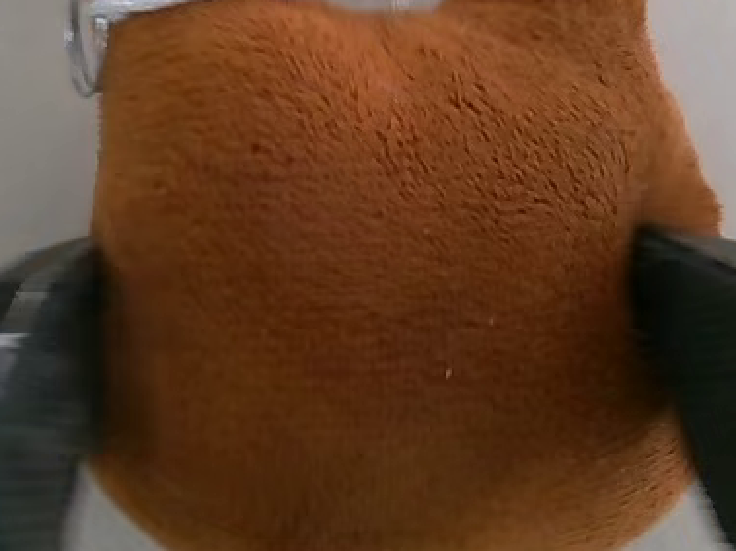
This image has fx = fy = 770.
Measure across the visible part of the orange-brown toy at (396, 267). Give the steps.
Actual size ≈ 7.7 cm
Edges: (103, 357), (699, 175)
Size in pixels = √((699 − 103)² + (357 − 175)²) = 623 px
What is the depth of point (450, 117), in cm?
8.9
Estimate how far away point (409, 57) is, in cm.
9.3
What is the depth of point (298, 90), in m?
0.086
